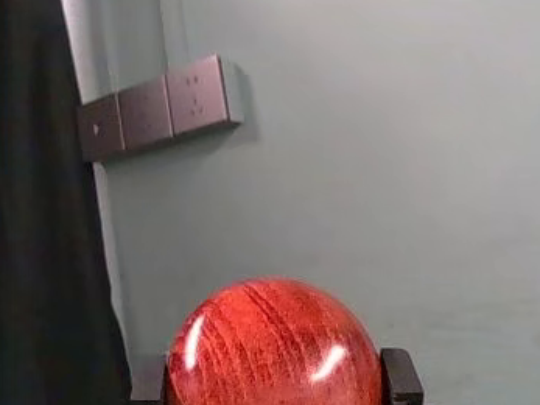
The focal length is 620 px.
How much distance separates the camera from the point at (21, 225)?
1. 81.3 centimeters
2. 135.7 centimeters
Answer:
1.
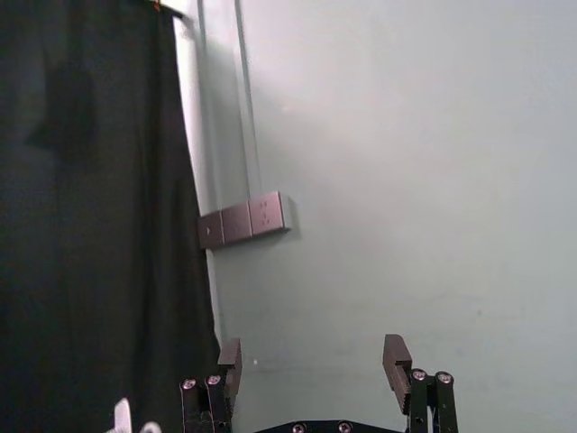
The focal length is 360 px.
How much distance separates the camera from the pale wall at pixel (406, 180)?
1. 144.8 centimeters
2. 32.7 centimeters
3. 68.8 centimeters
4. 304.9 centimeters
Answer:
3.
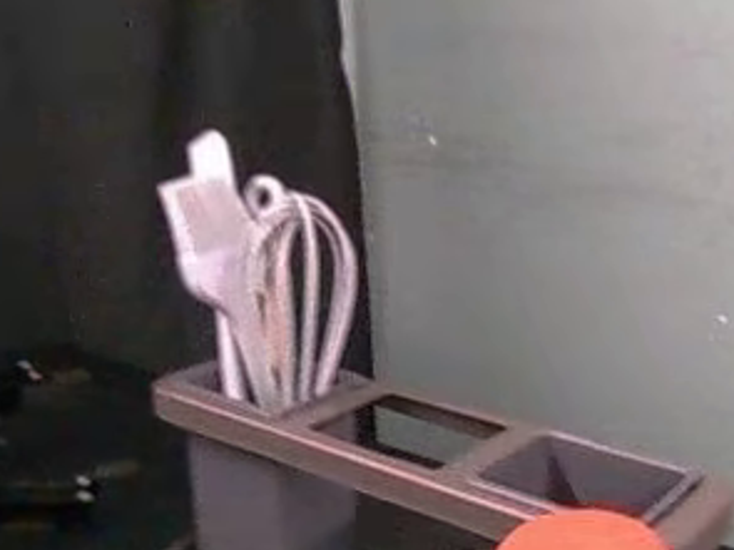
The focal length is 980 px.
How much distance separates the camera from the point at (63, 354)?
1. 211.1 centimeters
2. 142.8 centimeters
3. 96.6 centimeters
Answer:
3.
